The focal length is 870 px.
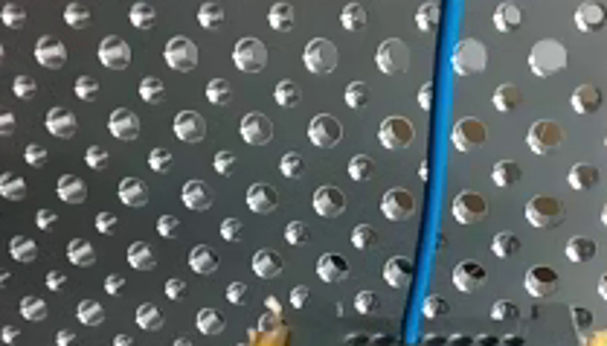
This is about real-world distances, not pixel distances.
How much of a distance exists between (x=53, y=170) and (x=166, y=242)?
40 mm

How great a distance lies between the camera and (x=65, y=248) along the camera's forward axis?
281 millimetres

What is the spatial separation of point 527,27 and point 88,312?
163mm

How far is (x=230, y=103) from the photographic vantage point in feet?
0.82

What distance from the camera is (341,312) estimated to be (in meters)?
0.26

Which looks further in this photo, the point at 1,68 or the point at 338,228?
the point at 1,68

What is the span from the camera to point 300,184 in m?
0.25

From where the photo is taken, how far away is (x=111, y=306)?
28.1 centimetres

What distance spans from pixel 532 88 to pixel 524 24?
0.02 meters

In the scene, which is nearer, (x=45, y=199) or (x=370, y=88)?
(x=370, y=88)

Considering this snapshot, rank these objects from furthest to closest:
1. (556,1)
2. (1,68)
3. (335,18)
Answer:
(1,68) → (335,18) → (556,1)

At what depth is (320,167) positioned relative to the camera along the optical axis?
0.24 meters

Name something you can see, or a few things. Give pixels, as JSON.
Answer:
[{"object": "blue cable", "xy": [442, 129]}]

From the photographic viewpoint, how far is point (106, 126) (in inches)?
10.41

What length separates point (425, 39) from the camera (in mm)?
226

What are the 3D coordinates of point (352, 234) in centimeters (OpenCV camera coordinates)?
(1.4, 1.7, 24.7)

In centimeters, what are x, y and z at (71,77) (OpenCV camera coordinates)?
(-6.5, -2.7, 26.4)

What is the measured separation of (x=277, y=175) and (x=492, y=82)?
6.7cm
